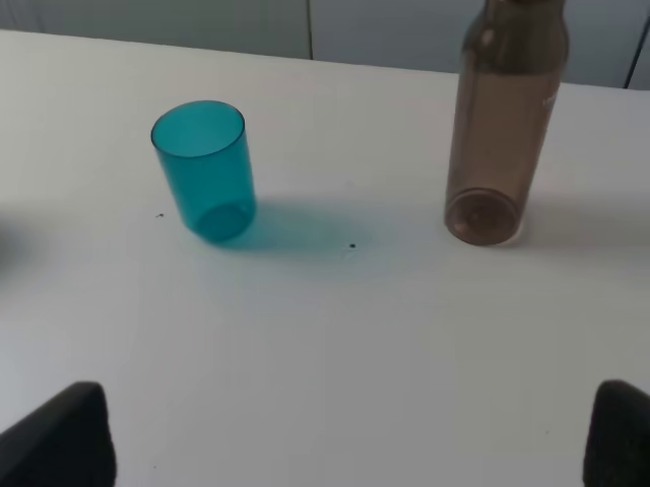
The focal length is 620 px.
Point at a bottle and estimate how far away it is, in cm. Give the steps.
Position in the image: (515, 50)
Edge pixels: (456, 115), (547, 125)
Size in pixels = √((547 − 456)² + (125 − 115)²) = 92 px
True size ≈ 5.8 cm
Distance from the camera = focal length × true size ÷ size in pixels = 620 × 5.8 ÷ 92 = 39.1 cm
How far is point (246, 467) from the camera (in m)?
0.38
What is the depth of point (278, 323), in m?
0.44
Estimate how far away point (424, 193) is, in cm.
52.5
